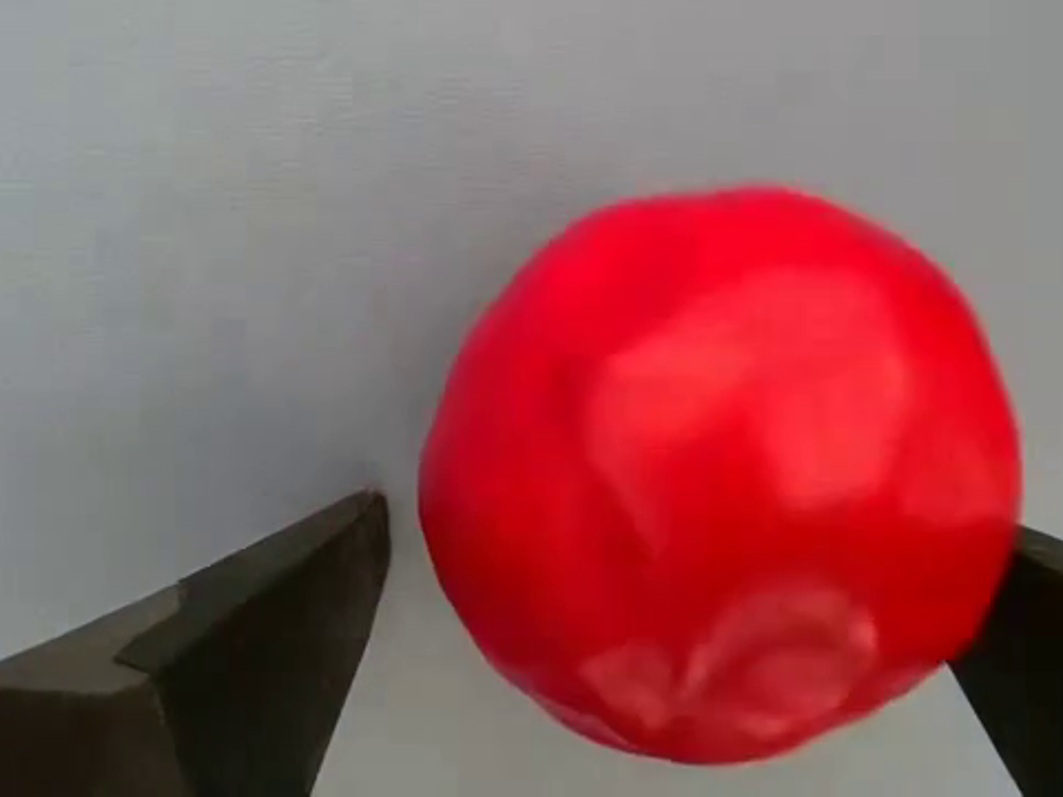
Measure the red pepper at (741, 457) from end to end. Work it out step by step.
Real size ≈ 5.8 cm
Opposite edges: (446, 592), (986, 347)
Apparent size = √((986 − 446)² + (592 − 347)²) = 593 px
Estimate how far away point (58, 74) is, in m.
0.082
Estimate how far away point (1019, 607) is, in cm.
7.9
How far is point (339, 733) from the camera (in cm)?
10.9
